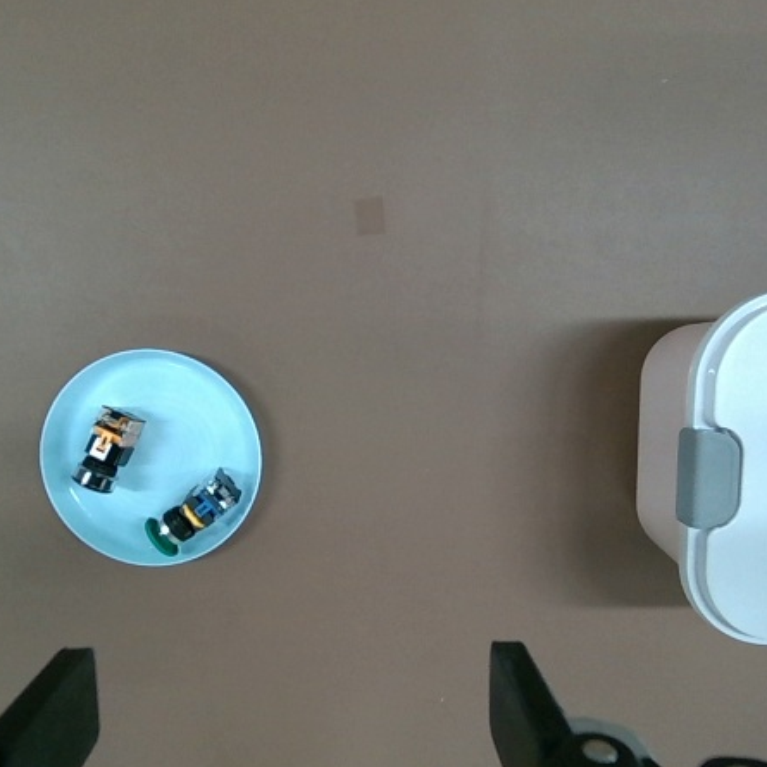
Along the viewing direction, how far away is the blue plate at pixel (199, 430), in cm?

It's 57.3cm away.

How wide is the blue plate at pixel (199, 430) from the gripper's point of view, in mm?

I'd estimate 185mm.

